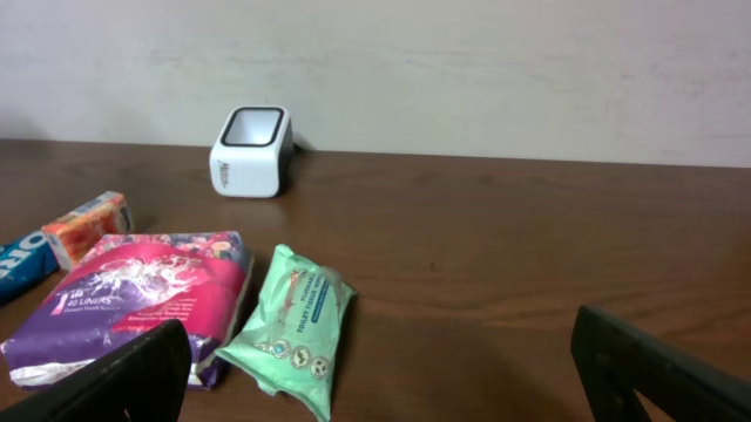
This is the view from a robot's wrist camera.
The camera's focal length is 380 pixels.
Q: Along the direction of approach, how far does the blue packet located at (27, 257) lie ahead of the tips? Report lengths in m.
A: Approx. 0.224 meters
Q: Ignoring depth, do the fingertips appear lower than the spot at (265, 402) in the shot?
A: No
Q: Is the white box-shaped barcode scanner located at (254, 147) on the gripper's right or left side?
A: Left
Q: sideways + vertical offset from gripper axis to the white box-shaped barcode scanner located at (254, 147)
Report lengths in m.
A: 0.147 meters left / 0.052 meters down
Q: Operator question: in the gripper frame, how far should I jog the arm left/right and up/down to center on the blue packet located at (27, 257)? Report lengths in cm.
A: 32.0 centimeters left / 11.4 centimeters down
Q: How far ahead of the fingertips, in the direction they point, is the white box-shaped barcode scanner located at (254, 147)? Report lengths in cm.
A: Approx. 38.0 centimeters
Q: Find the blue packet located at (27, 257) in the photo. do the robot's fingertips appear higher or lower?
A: Lower
